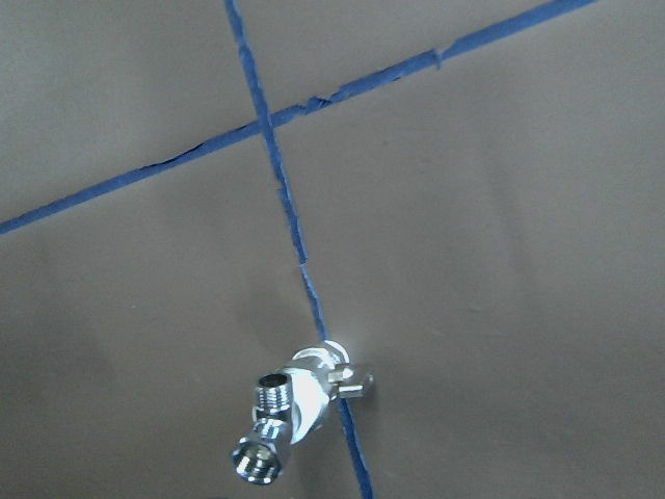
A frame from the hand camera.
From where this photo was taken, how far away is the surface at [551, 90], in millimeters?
295 millimeters
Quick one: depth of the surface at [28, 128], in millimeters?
413 millimeters
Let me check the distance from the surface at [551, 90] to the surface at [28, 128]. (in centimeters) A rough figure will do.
41 centimeters
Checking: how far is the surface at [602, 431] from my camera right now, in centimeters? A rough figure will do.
30 centimeters
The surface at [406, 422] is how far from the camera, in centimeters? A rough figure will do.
34 centimeters
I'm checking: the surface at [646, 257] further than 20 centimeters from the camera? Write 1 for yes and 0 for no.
1
